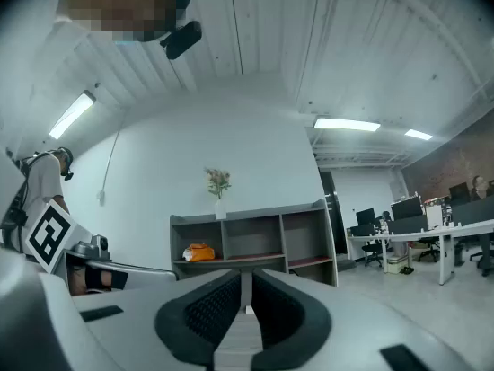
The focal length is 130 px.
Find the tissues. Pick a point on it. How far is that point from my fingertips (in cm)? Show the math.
Where the fingertips would meet: pixel (241, 266), depth ≈ 10.7 cm
Tissues: pixel (199, 252), depth ≈ 67.0 cm
Forward = object depth - fingertip depth = 67.0 - 10.7 = 56.3 cm
Right of the fingertips ≈ -25.8 cm
Down from the fingertips ≈ 21.2 cm
Straight-line distance = √(forward² + right² + down²) = √(56.3² + (-25.8)² + 21.2²) = 65.5 cm
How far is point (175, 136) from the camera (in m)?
1.024
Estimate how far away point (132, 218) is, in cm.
87.1
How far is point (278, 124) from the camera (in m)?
0.989
